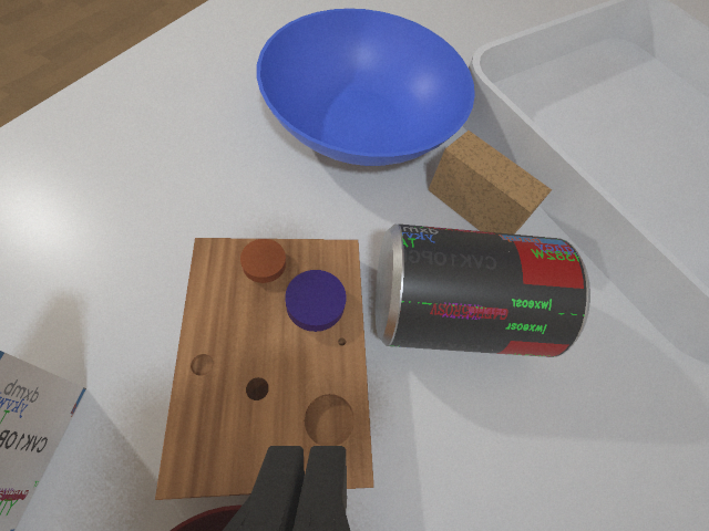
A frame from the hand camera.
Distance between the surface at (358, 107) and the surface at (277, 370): 24.6 cm
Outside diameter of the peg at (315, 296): 3.6 cm
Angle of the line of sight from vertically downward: 29 degrees
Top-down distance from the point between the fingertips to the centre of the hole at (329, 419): 3.0 cm
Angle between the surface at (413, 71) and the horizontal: 47 degrees
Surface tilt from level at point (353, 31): 59 degrees
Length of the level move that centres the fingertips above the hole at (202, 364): 8.3 cm
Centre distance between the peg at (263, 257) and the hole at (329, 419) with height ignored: 10.3 cm
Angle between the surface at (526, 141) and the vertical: 0 degrees
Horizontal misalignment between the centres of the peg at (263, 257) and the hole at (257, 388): 7.8 cm
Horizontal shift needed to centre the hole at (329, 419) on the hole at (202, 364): 7.7 cm
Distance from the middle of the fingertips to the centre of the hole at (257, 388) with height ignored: 5.3 cm
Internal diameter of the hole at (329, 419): 2.7 cm
